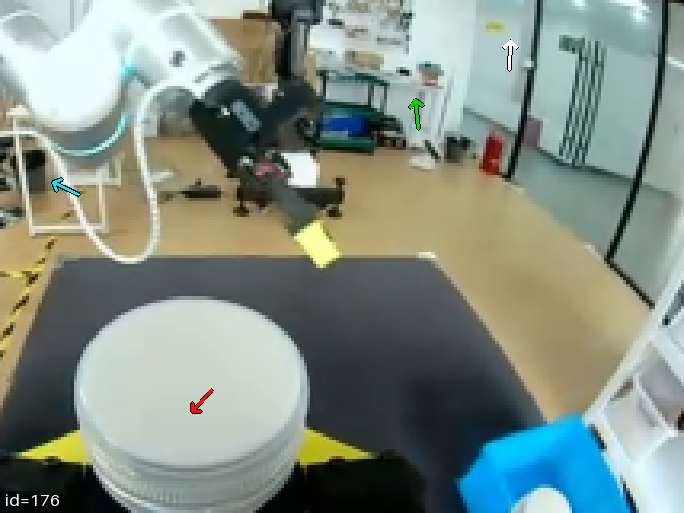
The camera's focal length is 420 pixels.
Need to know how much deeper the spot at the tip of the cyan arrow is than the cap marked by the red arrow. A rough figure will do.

2.3 metres

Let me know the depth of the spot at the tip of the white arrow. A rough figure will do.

3.9 metres

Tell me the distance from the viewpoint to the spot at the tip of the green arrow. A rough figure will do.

4.5 metres

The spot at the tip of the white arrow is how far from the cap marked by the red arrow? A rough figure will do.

4.9 metres

